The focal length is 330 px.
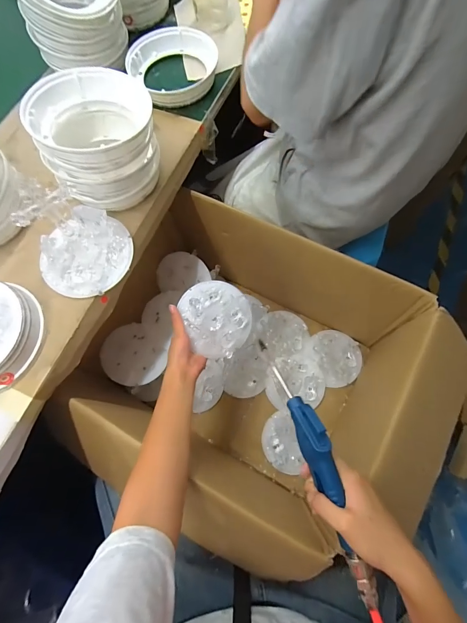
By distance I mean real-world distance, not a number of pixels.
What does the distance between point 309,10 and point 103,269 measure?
388mm

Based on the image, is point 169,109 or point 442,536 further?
point 442,536

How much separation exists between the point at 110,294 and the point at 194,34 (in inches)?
19.41

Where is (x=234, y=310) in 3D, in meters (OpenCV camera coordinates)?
(0.001, -0.002, 0.561)

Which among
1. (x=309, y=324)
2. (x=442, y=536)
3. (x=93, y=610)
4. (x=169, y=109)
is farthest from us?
(x=442, y=536)

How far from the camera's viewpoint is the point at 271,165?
26.66 inches

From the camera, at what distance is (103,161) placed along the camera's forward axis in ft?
1.33

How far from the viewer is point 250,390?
0.74 meters

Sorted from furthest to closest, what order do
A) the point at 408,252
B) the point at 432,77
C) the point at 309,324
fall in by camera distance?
the point at 408,252 → the point at 309,324 → the point at 432,77

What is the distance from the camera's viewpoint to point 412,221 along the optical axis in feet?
4.14

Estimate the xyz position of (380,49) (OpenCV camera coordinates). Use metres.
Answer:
(0.170, -0.302, 0.377)

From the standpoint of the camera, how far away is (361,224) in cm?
60.2

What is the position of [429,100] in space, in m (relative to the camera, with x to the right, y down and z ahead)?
(0.242, -0.260, 0.404)

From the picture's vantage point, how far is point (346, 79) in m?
0.40

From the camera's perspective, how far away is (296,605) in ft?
1.54

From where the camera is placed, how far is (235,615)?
437 mm

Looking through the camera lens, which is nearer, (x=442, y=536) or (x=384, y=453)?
(x=384, y=453)

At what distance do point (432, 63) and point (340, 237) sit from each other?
12.06 inches

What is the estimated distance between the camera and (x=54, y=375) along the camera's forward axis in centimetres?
42.8

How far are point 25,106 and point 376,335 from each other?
656mm

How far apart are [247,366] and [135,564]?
507 mm

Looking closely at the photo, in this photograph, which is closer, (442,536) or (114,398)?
(114,398)

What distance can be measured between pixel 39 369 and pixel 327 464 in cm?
36.9
